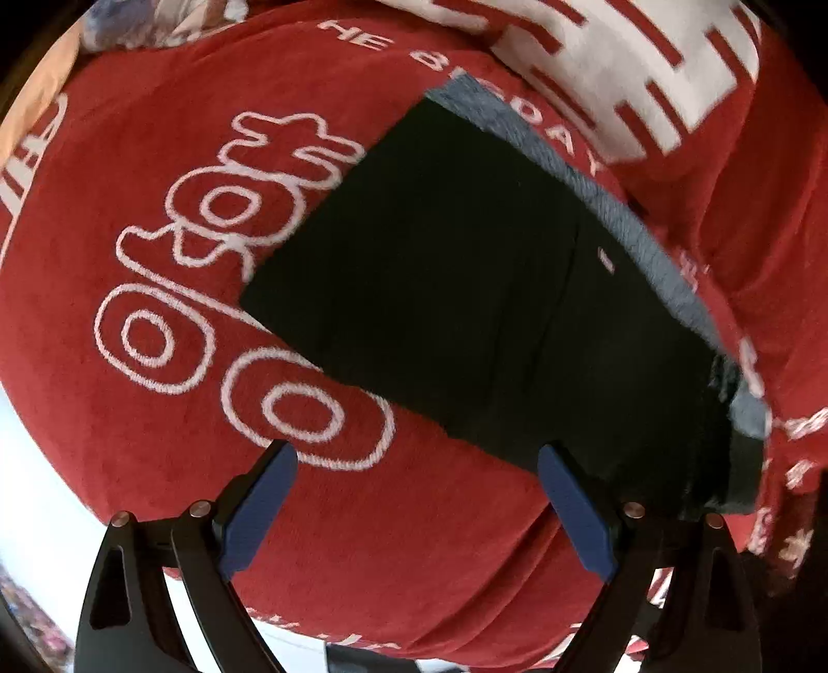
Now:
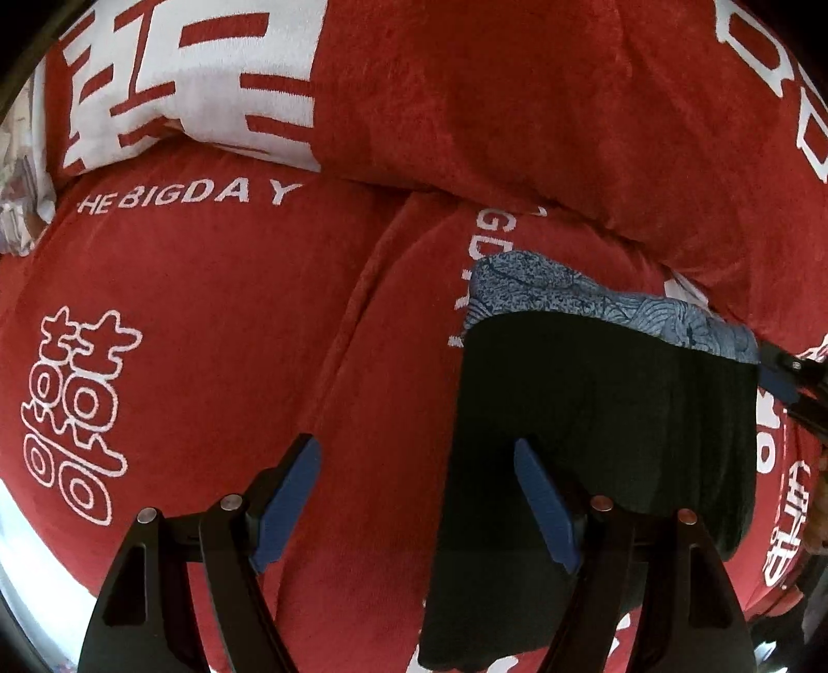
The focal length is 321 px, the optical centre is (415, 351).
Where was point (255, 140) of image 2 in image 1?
[605, 117]
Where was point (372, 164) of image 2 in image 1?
[659, 193]
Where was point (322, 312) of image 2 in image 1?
hidden
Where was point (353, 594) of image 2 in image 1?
hidden
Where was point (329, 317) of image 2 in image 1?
hidden
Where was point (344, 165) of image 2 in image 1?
[640, 179]
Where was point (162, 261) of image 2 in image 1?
hidden
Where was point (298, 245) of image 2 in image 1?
hidden
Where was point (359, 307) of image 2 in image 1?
hidden
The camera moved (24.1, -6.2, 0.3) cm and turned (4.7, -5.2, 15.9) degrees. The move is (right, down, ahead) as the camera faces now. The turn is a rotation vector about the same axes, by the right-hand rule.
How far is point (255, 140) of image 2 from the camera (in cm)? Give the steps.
In image 1: (605, 117)
Lens distortion: too large to triangulate
Depth by eye ~ 18.1 cm
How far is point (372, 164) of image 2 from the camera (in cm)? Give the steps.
In image 1: (659, 193)
Lens distortion: too large to triangulate
Depth by eye ~ 20.7 cm
